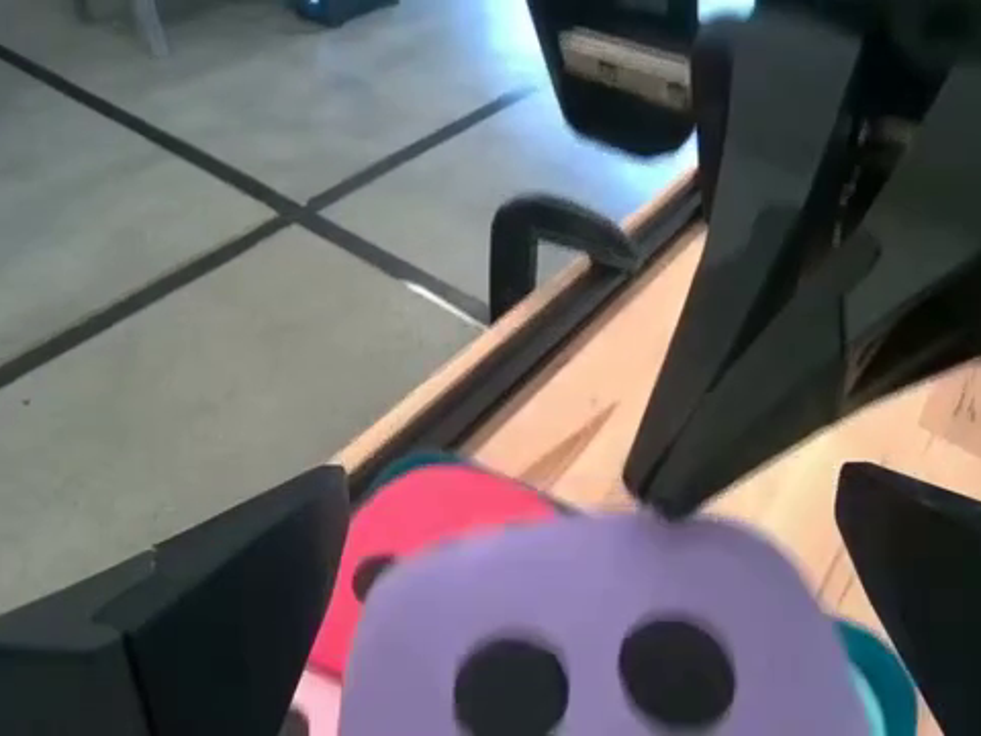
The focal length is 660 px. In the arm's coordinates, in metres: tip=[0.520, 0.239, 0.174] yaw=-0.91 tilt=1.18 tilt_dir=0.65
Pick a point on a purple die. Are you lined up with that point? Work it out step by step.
Purple die: at (589, 634)
Spot straight below the gripper: (599, 517)
Offset right in the picture ≈ -0.003 m
Offset up in the picture ≈ -0.020 m
Picture right, in the arm's axes = (cos(yaw), sin(yaw)) = (cos(-0.91), sin(-0.91)) = (0.614, -0.790)
Picture up, in the arm's axes = (-sin(yaw), cos(yaw)) = (0.790, 0.614)
Move = offset right × picture right + offset up × picture up = -0.003 × (0.614, -0.790) + (-0.020) × (0.790, 0.614) = (-0.018, -0.010) m
Target = tip + move = (0.520, 0.239) + (-0.018, -0.010) = (0.502, 0.229) m
Length of the move = √((-0.018)² + (-0.010)²) = 0.021 m
Lined up (within 0.02 m)? 0.021 ≥ 0.02, so no
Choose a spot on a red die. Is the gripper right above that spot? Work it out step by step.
Red die: at (438, 520)
Spot straight below the gripper: (599, 517)
Offset right in the picture ≈ -0.043 m
Offset up in the picture ≈ 0.056 m
Picture right, in the arm's axes = (cos(yaw), sin(yaw)) = (cos(-0.91), sin(-0.91)) = (0.614, -0.790)
Picture up, in the arm's axes = (-sin(yaw), cos(yaw)) = (0.790, 0.614)
Move = offset right × picture right + offset up × picture up = -0.043 × (0.614, -0.790) + 0.056 × (0.790, 0.614) = (0.018, 0.068) m
Target = tip + move = (0.520, 0.239) + (0.018, 0.068) = (0.538, 0.307) m
Length of the move = √(0.018² + 0.068²) = 0.070 m
Lined up (within 0.02 m)? 0.070 ≥ 0.02, so no
